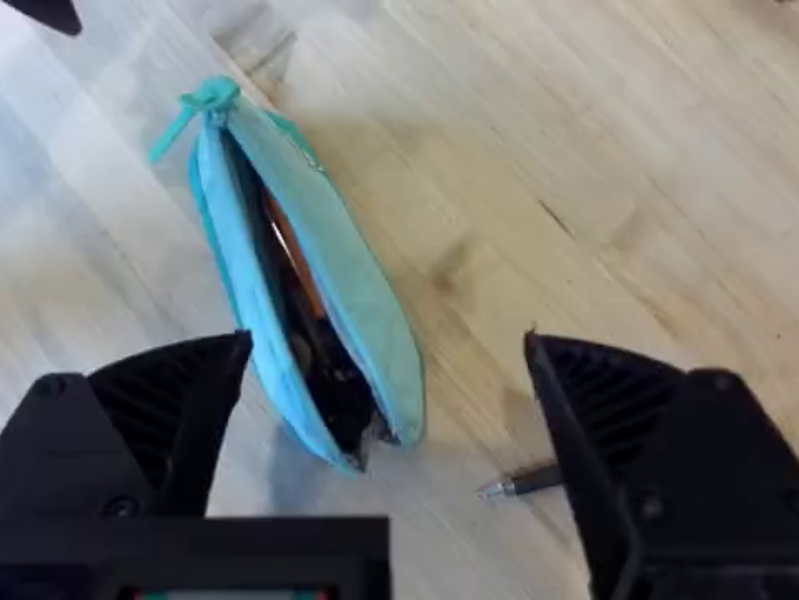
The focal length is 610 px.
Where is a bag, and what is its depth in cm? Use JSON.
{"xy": [243, 174], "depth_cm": 31.5}
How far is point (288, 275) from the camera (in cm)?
34.9
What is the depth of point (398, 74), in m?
0.417
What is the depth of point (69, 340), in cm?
38.4
